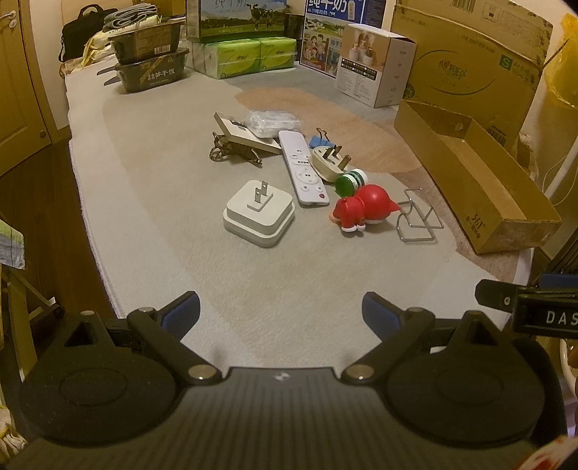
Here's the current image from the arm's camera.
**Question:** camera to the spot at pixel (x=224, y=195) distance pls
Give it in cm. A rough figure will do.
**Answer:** Roughly 32 centimeters.

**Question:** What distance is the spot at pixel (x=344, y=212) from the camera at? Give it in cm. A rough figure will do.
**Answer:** Roughly 28 centimeters.

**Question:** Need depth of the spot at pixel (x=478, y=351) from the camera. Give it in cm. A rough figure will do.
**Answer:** Roughly 6 centimeters.

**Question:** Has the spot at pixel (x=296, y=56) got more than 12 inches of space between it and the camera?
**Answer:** Yes.

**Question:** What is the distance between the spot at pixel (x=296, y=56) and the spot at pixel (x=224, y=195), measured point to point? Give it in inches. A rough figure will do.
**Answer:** Roughly 27 inches.

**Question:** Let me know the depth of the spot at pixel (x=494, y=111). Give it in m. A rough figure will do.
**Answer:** Roughly 0.42 meters.

